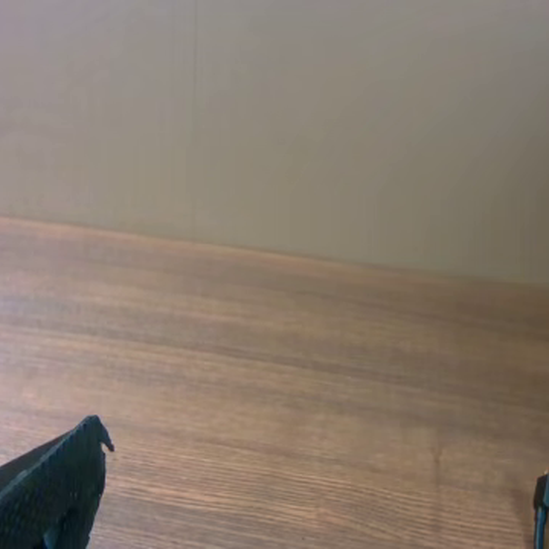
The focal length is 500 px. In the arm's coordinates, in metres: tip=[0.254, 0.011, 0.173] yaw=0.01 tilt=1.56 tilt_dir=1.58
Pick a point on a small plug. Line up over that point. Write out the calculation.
Small plug: at (543, 491)
Spot straight below the gripper: below the image
Offset right in the image: about 0.145 m
Offset up in the image: about 0.154 m
Image right, in the arm's axes = (cos(yaw), sin(yaw)) = (cos(0.01), sin(0.01)) = (1.000, 0.010)
Image up, in the arm's axes = (-sin(yaw), cos(yaw)) = (-0.010, 1.000)
Move = offset right * image right + offset up * image up = 0.145 * (1.000, 0.010) + 0.154 * (-0.010, 1.000) = (0.143, 0.155) m
Goal = tip + move = (0.254, 0.011) + (0.143, 0.155) = (0.397, 0.166) m
Length of the move = sqrt(0.143^2 + 0.155^2) = 0.211 m
Already lined up (within 0.02 m)? 0.211 >= 0.02, so no
